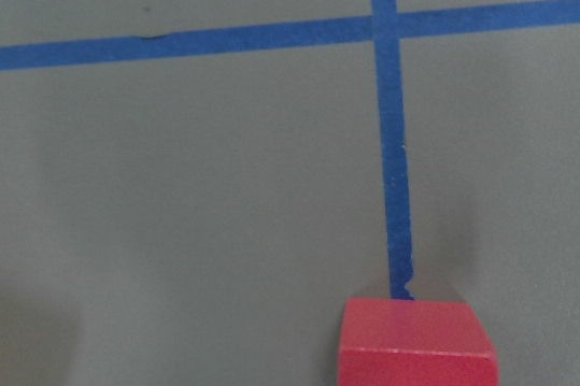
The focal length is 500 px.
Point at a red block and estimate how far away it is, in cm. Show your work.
Location: (412, 356)
Edges: (339, 355), (496, 355)
Size in pixels = 496 - 339 = 157 px
Real size ≈ 4.7 cm
Depth = focal length × real size / size in pixels = 500 × 4.7 / 157 = 15.0 cm
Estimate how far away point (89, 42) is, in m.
0.209
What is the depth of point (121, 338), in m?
0.213
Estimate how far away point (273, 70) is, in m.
0.204
